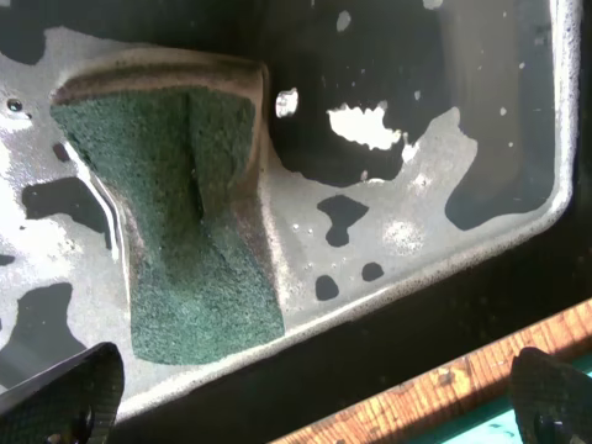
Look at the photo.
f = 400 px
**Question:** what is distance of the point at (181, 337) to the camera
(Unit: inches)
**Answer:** 5.2

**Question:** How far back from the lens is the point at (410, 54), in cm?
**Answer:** 12.5

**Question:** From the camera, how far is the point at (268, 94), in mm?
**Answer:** 124

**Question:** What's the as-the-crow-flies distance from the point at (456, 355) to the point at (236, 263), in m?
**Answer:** 0.093

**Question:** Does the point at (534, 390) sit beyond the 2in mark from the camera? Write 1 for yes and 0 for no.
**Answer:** 1

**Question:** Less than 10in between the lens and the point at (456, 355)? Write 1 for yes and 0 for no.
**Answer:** 1

